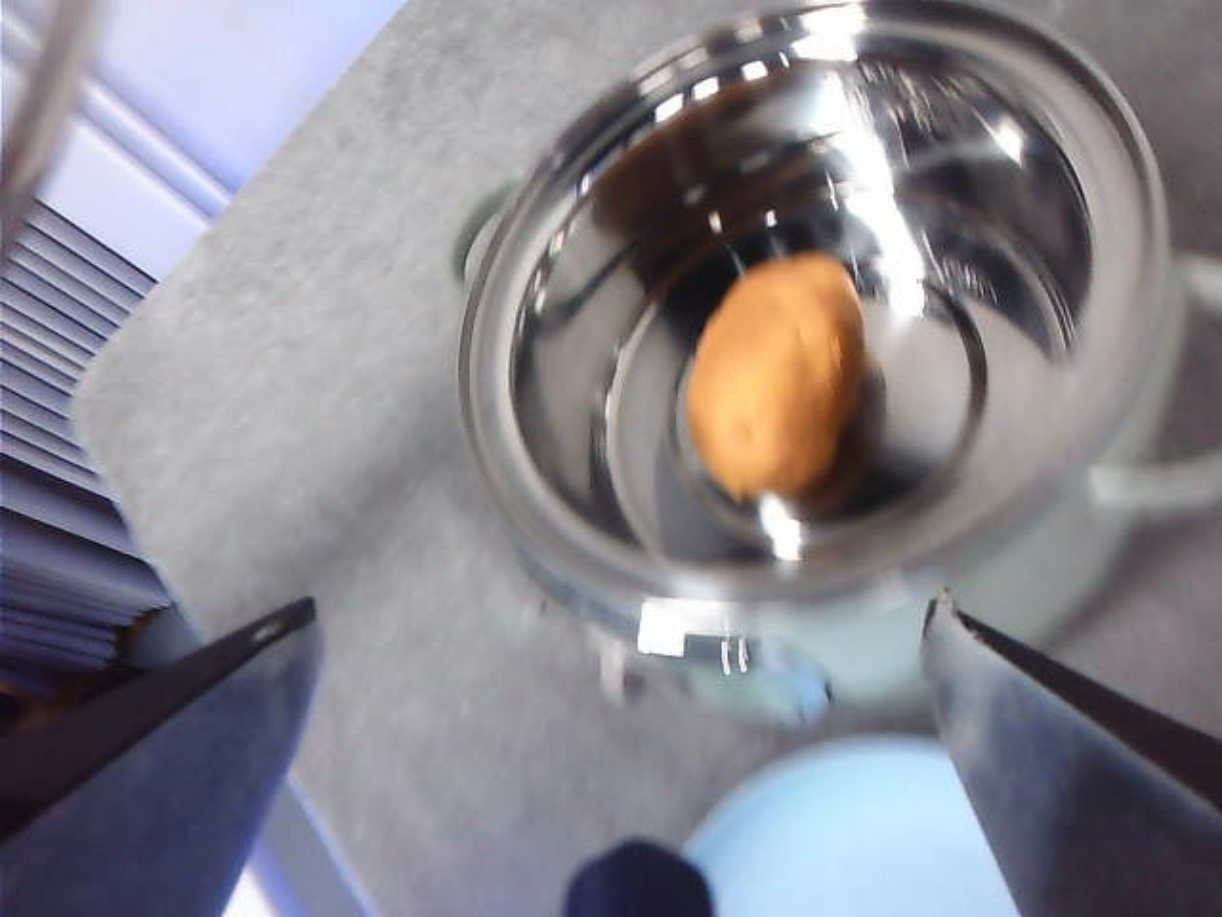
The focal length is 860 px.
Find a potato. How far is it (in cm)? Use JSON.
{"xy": [774, 375], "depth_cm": 30.4}
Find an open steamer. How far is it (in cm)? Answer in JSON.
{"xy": [575, 554], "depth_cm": 27.4}
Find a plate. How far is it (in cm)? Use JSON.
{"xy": [860, 841], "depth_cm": 32.0}
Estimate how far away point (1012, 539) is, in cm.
22.4
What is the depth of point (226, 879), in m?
0.10
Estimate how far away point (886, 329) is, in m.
0.37
